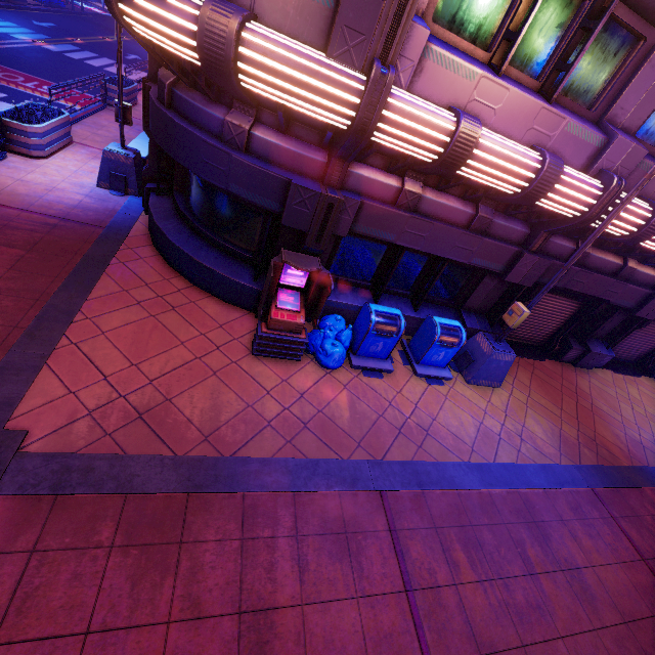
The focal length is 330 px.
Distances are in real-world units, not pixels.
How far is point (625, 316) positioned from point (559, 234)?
4.95 metres

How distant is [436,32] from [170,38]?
3.97m

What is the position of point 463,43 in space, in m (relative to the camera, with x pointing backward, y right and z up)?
(-5.22, 2.16, 4.53)

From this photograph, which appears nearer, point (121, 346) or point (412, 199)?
point (121, 346)

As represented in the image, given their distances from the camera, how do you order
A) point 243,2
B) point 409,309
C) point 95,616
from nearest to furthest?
point 95,616 → point 243,2 → point 409,309

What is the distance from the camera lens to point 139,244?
7770 mm

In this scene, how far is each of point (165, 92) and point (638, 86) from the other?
28.3 ft

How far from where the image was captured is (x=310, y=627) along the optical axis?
143 inches

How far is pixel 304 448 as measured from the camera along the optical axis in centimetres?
524

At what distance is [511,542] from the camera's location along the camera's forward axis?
17.2ft

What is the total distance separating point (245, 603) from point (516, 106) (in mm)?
8057

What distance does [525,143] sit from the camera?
589 cm

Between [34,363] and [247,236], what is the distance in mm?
4245

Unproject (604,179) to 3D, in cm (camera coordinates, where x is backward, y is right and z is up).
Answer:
(-618, 523, 279)

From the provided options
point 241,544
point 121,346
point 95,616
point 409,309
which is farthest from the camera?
point 409,309

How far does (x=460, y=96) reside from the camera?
5.24 metres

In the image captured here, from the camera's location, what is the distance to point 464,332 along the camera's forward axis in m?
7.54

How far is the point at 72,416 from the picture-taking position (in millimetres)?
4422

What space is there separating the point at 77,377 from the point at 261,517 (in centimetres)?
338

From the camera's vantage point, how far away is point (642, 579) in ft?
18.3

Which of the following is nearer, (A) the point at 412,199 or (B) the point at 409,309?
(A) the point at 412,199

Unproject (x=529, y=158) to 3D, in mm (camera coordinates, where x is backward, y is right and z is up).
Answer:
(-5559, 3431, 2875)

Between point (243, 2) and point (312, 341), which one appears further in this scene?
point (312, 341)
